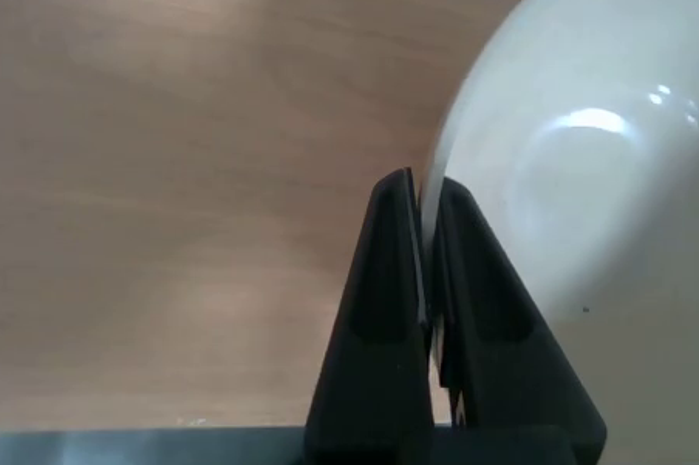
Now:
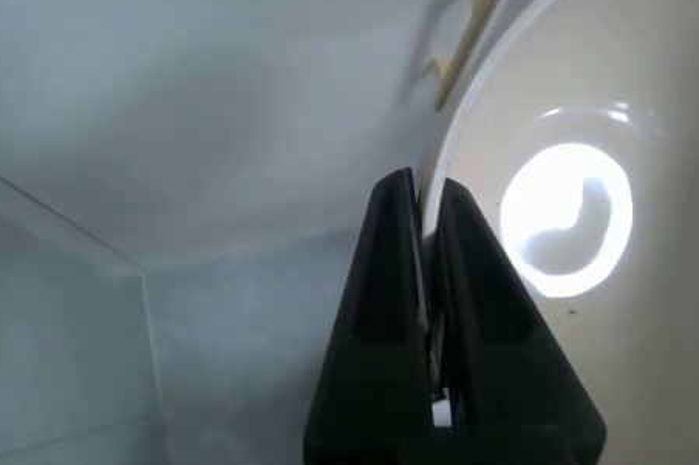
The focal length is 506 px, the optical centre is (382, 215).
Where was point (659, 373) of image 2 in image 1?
out of view
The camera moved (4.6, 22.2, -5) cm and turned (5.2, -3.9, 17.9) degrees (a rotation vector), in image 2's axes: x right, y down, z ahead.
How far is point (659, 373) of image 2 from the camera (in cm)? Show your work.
In image 1: out of view, so can't triangulate
Depth by eye ≈ 17.0 cm
